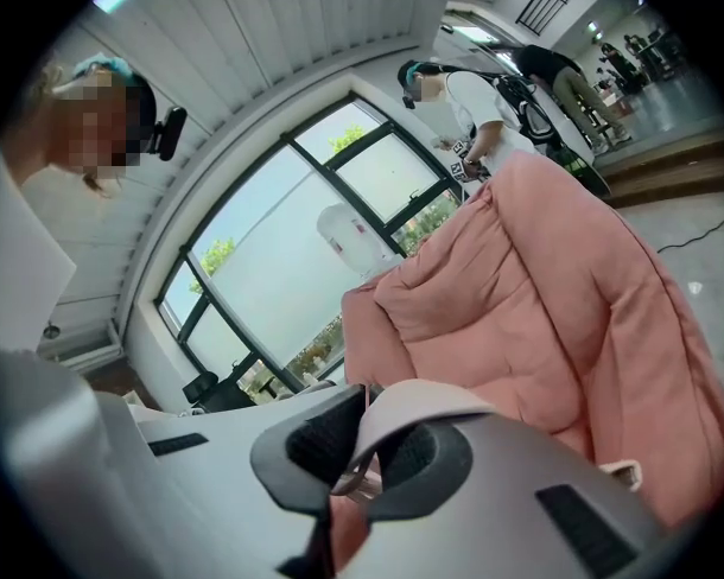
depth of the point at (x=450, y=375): 1.2ft.
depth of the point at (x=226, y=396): 4.1ft.
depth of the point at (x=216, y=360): 5.8ft.
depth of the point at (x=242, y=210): 5.6ft.
